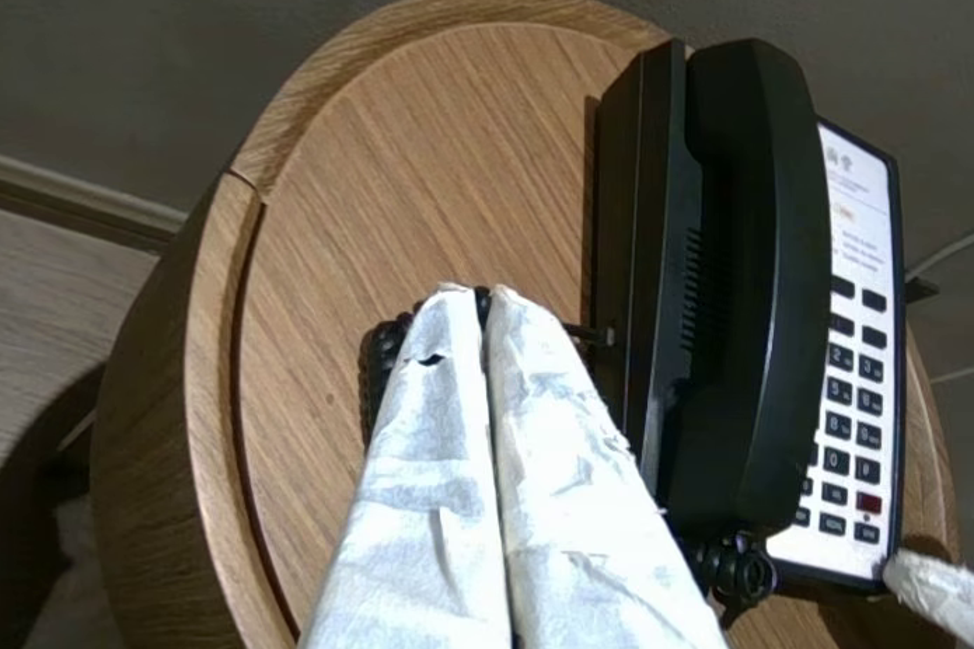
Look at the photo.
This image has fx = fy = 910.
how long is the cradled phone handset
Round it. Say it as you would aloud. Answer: Twenty-two centimetres.
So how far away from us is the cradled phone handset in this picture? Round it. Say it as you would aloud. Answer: Thirty-five centimetres.
